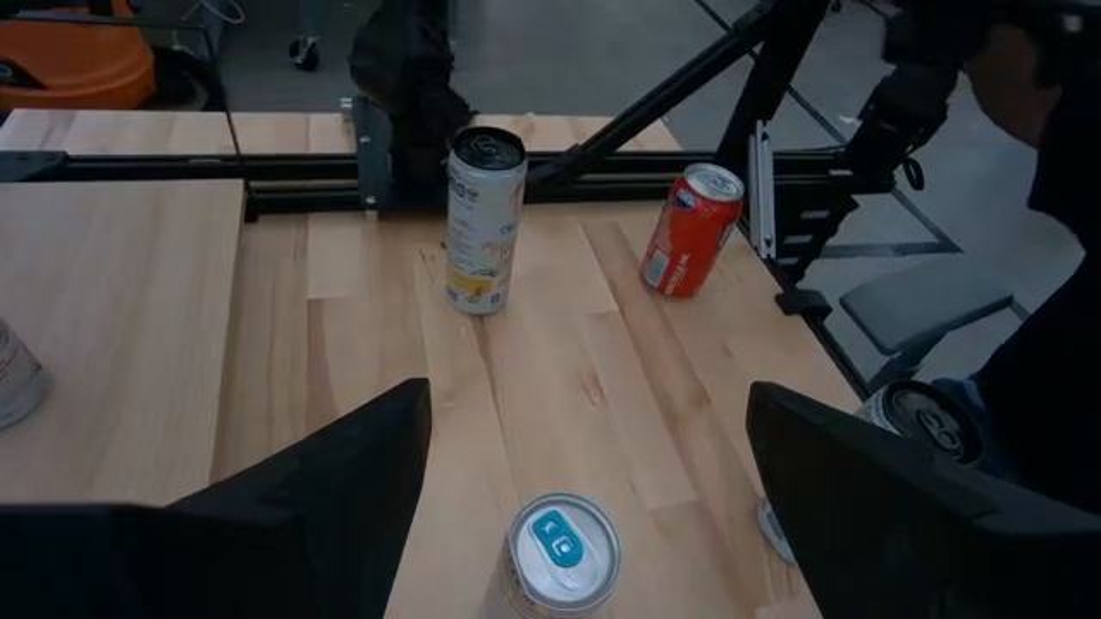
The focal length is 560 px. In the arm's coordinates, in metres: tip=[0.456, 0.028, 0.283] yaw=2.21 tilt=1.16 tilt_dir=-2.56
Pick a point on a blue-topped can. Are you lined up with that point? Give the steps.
Blue-topped can: pixel (559, 556)
Spot straight below the gripper: below the picture
Error right in the picture ≈ 0.010 m
Error up in the picture ≈ 0.036 m
Picture right, in the arm's axes = (cos(yaw), sin(yaw)) = (cos(2.21), sin(2.21)) = (-0.597, 0.803)
Picture up, in the arm's axes = (-sin(yaw), cos(yaw)) = (-0.803, -0.597)
Move = error right × picture right + error up × picture up = 0.010 × (-0.597, 0.803) + 0.036 × (-0.803, -0.597) = (-0.035, -0.013) m
Goal = tip + move = (0.456, 0.028) + (-0.035, -0.013) = (0.421, 0.015) m
Distance to move = √((-0.035)² + (-0.013)²) = 0.037 m
Lined up (within 0.02 m)? 0.037 ≥ 0.02, so no
